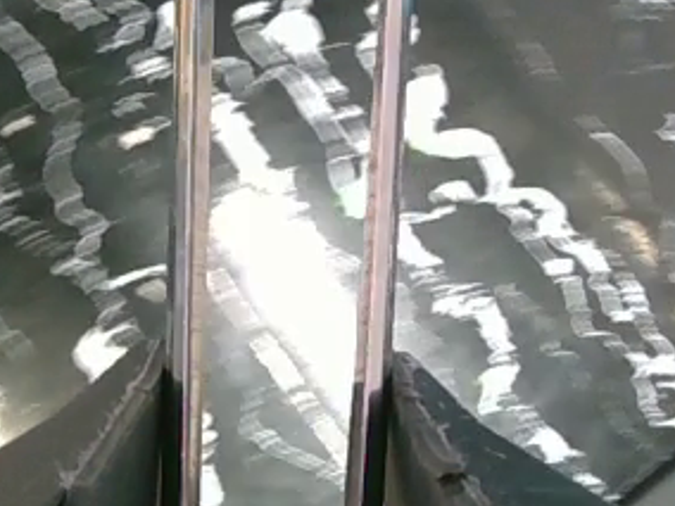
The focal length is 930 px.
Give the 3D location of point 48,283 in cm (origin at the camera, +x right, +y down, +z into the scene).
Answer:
(-12.0, 1.3, 37.8)

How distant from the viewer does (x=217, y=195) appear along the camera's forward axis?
0.39 meters

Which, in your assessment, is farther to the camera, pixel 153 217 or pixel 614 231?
pixel 614 231

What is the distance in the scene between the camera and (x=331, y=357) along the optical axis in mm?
401

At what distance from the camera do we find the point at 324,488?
40.2cm

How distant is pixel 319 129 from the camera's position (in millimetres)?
398

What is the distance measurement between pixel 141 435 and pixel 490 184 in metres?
0.32

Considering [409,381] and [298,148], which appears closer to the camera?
[409,381]

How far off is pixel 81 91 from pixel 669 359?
0.942 feet

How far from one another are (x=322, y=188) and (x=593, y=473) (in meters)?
0.18

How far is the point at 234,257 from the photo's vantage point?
1.286 feet

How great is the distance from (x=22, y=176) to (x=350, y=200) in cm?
13.8

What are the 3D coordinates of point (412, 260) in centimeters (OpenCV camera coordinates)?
(3.2, 0.3, 40.7)

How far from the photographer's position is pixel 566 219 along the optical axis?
1.379ft

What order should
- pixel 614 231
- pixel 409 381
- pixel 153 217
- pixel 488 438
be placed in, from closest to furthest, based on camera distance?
pixel 488 438 → pixel 409 381 → pixel 153 217 → pixel 614 231

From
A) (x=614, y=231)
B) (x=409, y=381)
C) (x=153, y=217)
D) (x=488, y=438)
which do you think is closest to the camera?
(x=488, y=438)

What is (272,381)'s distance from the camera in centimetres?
39.7

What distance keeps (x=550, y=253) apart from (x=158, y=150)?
178mm

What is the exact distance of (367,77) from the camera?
0.40 metres

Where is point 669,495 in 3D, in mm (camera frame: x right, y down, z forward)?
(151, 111, 431)

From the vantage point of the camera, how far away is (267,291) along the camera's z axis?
0.40 metres

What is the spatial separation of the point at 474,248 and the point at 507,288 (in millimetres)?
24

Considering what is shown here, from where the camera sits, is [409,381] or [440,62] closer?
[409,381]
